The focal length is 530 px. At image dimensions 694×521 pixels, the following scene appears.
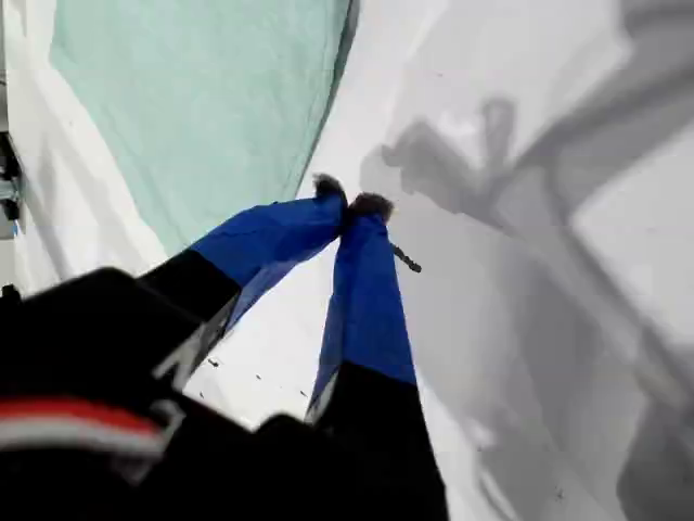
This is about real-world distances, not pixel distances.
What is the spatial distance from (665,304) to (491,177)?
5.4 cm

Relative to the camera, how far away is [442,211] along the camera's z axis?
0.552 feet

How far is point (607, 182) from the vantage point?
130mm

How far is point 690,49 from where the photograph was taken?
0.354 feet

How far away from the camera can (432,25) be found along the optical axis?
5.87 inches

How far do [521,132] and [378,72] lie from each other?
0.172 feet

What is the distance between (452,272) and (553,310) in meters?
0.034

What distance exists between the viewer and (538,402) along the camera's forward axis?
164 millimetres

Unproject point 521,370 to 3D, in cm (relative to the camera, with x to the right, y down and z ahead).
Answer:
(5.5, 3.4, 16.7)

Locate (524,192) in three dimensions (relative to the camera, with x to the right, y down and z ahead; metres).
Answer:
(0.050, -0.019, 0.147)

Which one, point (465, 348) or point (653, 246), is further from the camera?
point (465, 348)

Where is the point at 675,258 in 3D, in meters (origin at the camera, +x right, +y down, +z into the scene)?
(0.077, 0.000, 0.124)

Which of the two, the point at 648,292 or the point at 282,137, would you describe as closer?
the point at 648,292

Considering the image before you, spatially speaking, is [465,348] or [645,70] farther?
[465,348]

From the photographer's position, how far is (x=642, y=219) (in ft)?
0.416

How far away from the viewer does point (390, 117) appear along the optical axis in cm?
17.2

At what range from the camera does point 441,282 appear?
6.97 inches

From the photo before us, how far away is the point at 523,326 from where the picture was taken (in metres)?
0.162

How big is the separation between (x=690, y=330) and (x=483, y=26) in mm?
90

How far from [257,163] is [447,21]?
0.109 m

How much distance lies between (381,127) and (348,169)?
0.023 metres
